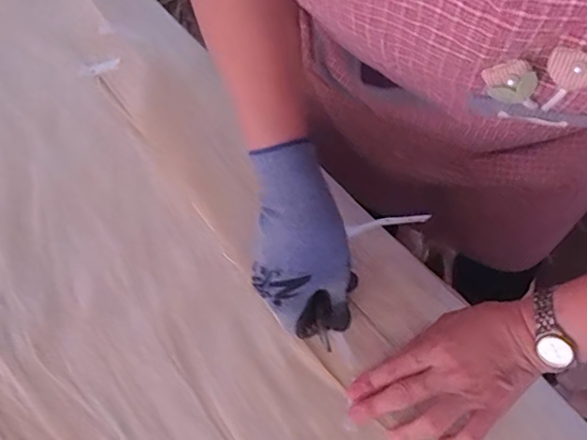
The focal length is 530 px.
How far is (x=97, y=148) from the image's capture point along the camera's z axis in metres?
0.559

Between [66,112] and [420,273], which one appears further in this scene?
[66,112]

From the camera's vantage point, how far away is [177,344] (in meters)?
0.476

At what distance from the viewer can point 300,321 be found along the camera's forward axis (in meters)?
0.414

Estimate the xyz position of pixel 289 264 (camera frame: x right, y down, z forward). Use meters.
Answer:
(-0.003, 0.033, 0.393)

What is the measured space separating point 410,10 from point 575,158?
1.223ft

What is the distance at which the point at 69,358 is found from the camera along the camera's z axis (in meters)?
0.479

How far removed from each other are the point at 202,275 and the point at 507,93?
0.333m

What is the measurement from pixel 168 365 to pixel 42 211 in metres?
0.206

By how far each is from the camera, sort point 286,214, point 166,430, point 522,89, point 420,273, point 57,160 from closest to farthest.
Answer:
point 522,89 → point 286,214 → point 166,430 → point 420,273 → point 57,160

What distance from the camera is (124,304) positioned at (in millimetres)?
495

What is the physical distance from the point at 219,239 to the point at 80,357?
16.3 cm

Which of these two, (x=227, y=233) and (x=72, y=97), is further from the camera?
(x=72, y=97)

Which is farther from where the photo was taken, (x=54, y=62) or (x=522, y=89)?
(x=54, y=62)

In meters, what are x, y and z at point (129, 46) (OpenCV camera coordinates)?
(-0.181, -0.192, 0.604)

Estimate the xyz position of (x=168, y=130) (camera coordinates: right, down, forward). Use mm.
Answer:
(-131, -93, 563)

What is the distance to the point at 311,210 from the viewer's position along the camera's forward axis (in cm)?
38.2

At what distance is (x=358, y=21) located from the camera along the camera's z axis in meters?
0.263

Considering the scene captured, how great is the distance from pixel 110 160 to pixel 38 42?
191mm

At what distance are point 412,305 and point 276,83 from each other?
0.247 metres

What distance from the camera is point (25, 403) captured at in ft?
1.530

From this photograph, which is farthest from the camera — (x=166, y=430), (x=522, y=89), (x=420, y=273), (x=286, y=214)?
(x=420, y=273)

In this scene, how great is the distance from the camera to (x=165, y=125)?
1.854 ft
